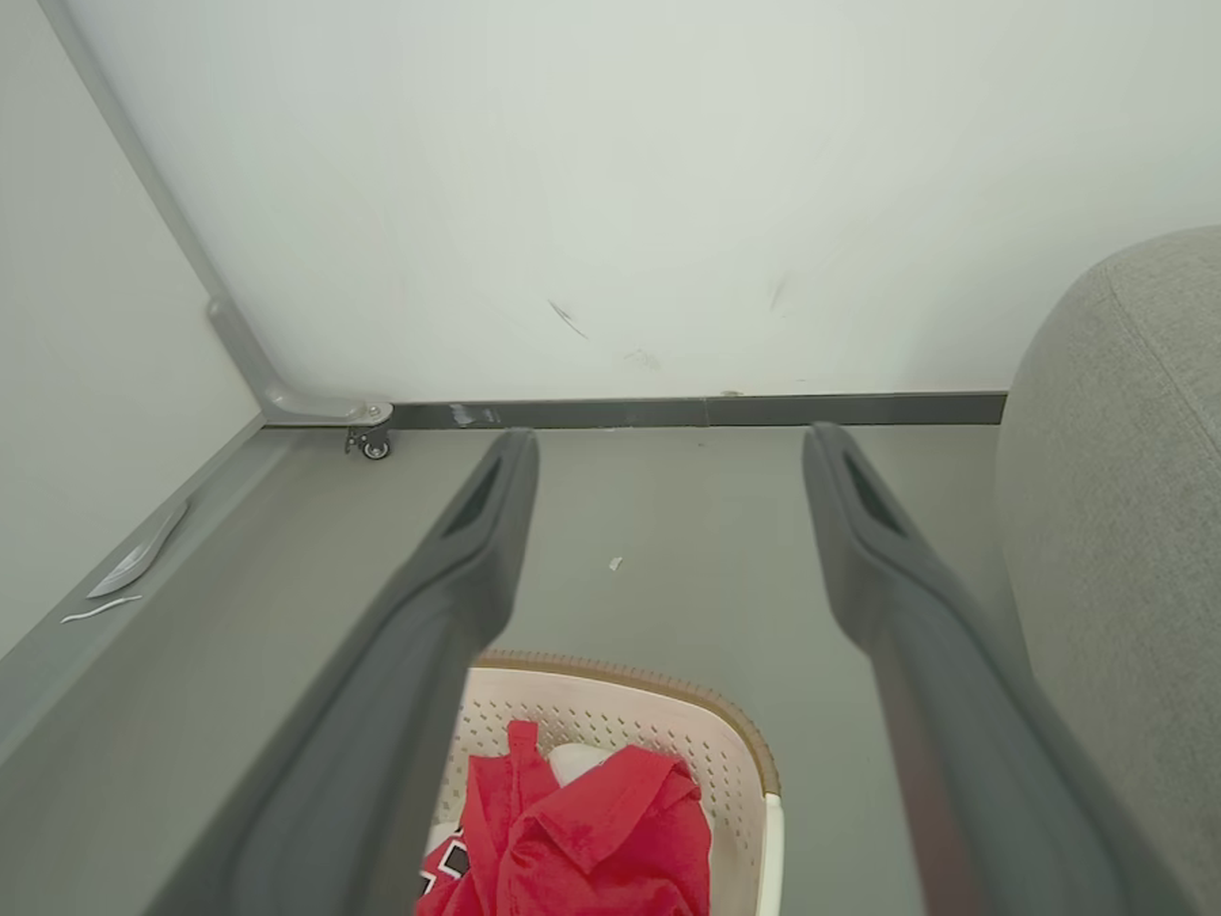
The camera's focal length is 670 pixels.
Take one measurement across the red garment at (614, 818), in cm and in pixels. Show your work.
Real size ≈ 16.2 cm
Endpoints: (463, 818), (706, 818)
Size in pixels = 706 - 463 = 243 px
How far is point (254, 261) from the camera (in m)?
0.848
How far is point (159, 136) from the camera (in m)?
0.765
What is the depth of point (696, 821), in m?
0.447
